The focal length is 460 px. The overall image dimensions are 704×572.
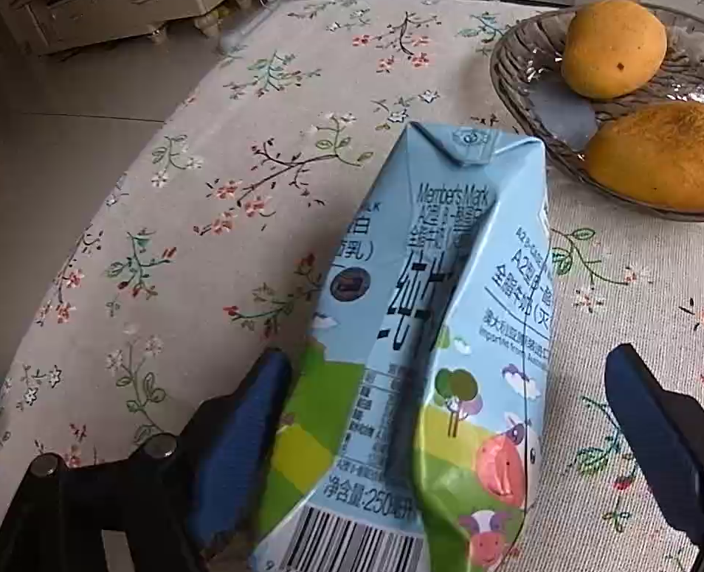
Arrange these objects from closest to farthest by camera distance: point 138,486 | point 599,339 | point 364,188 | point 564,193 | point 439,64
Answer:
point 138,486
point 599,339
point 564,193
point 364,188
point 439,64

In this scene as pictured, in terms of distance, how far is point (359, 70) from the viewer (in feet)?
0.707

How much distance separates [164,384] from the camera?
0.153 m

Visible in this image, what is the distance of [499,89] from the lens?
16.5 centimetres

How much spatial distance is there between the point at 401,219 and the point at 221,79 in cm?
19.5

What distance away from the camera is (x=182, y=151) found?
21.5 cm

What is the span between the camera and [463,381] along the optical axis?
84 millimetres

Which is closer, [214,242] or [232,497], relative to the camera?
[232,497]

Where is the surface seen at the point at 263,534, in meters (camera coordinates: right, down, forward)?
(-0.020, 0.051, 0.083)

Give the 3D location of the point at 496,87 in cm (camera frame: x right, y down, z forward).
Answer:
(5.7, -8.1, 16.5)

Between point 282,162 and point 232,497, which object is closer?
point 232,497

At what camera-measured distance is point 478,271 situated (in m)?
0.092

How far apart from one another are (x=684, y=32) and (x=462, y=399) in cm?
22.8

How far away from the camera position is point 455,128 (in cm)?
11.2

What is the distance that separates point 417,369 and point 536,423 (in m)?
0.029

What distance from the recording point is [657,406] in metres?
0.074

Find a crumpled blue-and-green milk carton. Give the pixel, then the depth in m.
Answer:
(432, 343), 0.088 m

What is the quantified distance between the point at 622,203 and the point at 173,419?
17.6 cm
